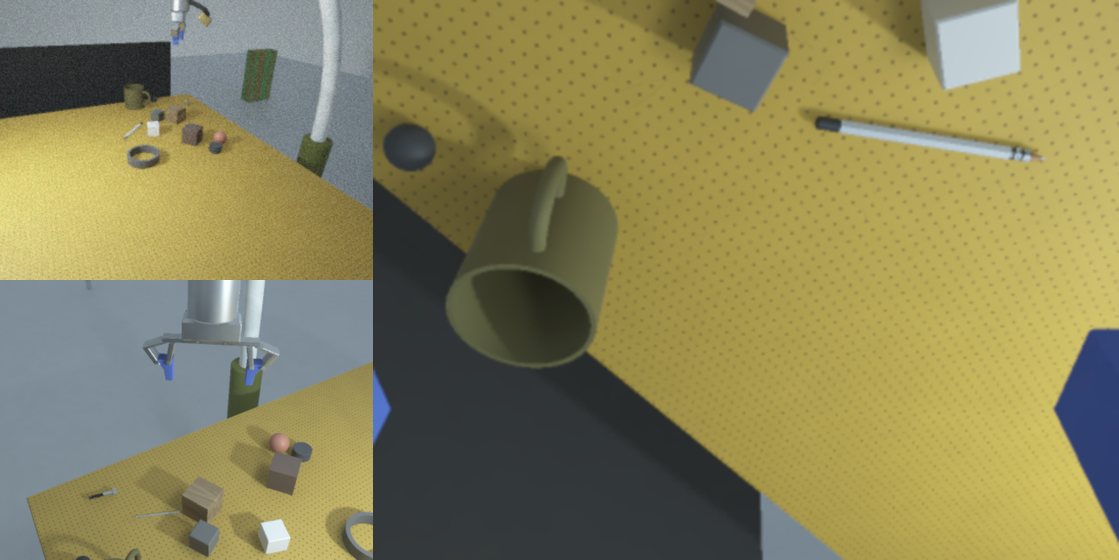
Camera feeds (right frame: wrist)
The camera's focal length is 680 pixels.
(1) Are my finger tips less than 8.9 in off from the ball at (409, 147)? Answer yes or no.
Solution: no
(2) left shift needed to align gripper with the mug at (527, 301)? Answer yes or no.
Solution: yes
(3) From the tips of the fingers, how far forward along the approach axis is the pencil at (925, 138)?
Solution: About 28 cm.
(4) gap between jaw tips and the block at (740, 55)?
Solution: Estimated at 26 cm.
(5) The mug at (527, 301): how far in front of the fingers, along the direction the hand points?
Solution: About 26 cm, forward only.
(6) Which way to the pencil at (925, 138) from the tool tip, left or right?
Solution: Right, no doubt.
